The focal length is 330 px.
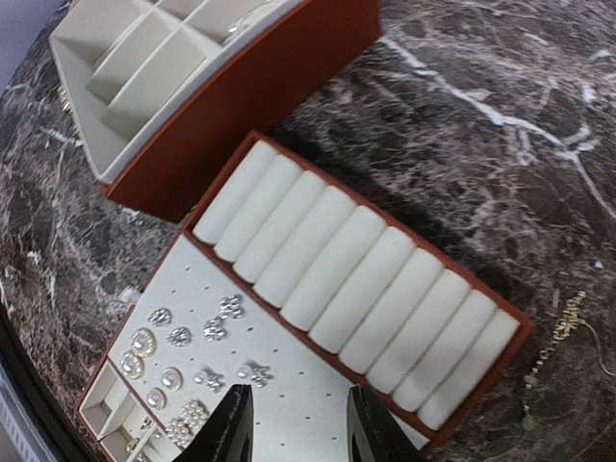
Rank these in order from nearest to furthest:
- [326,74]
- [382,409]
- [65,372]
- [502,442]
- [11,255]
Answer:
[382,409]
[502,442]
[326,74]
[65,372]
[11,255]

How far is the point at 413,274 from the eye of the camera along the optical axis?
124 mm

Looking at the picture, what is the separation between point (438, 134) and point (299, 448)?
0.162 m

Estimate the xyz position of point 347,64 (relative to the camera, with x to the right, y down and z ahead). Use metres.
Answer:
(0.029, -0.099, 0.176)

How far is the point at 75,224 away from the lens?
0.220 metres

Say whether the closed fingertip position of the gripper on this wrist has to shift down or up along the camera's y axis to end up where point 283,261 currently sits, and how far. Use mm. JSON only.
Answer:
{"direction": "up", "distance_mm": 39}

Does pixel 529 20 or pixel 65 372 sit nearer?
pixel 529 20

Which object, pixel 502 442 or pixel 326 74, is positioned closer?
pixel 502 442

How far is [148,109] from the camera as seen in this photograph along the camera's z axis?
19.8 centimetres

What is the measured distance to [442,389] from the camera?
0.368 ft

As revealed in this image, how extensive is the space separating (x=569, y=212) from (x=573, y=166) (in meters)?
0.025

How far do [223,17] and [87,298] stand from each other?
21.9 cm

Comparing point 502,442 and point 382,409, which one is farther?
point 502,442

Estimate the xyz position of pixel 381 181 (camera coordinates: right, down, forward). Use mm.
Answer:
(41, -25, 157)

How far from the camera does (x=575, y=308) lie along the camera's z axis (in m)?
0.116

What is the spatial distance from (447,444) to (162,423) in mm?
142

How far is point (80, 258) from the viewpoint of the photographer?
8.33 inches

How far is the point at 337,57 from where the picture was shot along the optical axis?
166 millimetres

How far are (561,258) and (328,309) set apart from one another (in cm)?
11.6

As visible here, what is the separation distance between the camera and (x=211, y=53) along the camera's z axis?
0.598 feet

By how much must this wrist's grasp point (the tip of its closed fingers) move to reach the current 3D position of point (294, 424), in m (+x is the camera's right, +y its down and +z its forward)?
(-0.002, 0.030, 0.031)

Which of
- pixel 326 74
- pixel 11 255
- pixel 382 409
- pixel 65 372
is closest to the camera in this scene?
pixel 382 409

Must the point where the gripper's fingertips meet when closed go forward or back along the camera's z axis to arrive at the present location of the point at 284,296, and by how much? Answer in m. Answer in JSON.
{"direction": "forward", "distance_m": 0.044}

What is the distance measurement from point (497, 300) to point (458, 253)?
34mm

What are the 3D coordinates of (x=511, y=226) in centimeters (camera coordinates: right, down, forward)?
(10.1, -0.2, 13.4)

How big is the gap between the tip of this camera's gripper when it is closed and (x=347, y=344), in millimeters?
39

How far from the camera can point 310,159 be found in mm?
171
